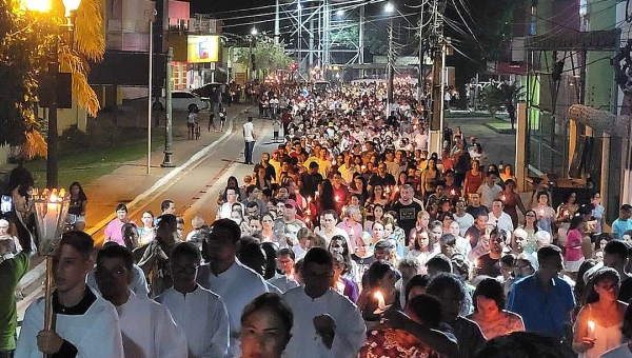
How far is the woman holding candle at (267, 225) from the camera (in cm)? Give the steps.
Edge pixels: (267, 212), (267, 241)
True size ≈ 35.9 cm
Apparent size = 241 − 212 = 29 px
Focal length ≈ 1050 px
Depth = focal length × true size ÷ apparent size = 1050 × 35.9 ÷ 29 = 1299.8 cm
